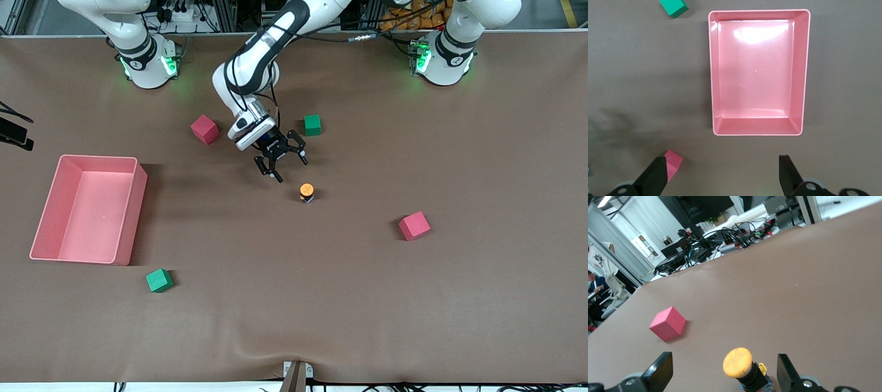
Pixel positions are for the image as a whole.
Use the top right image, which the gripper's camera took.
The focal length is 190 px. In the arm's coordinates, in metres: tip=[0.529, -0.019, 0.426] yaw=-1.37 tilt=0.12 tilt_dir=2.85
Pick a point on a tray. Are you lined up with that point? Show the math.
Tray: at (803, 73)
Where the gripper would land: (738, 77)
Offset right in the picture ≈ 0.167 m
Offset up in the picture ≈ 0.026 m
Picture right, in the arm's axes = (cos(yaw), sin(yaw)) = (cos(-1.37), sin(-1.37)) = (0.199, -0.980)
Picture up, in the arm's axes = (-sin(yaw), cos(yaw)) = (0.980, 0.199)
Move = offset right × picture right + offset up × picture up = 0.167 × (0.199, -0.980) + 0.026 × (0.980, 0.199) = (0.059, -0.158) m
New position = tip + move = (0.529, -0.019) + (0.059, -0.158) = (0.588, -0.177) m
Distance to move = √(0.059² + (-0.158)²) = 0.169 m
Lined up (within 0.02 m)? 0.169 ≥ 0.02, so no
